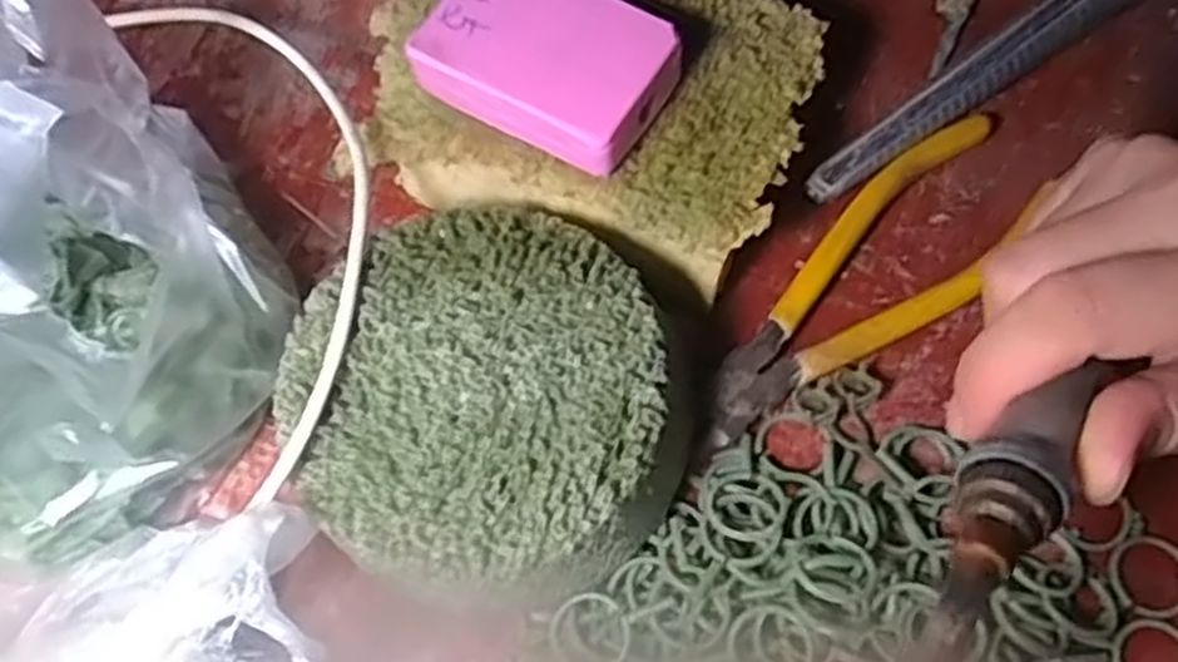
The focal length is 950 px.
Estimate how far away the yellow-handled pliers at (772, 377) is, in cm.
29.5
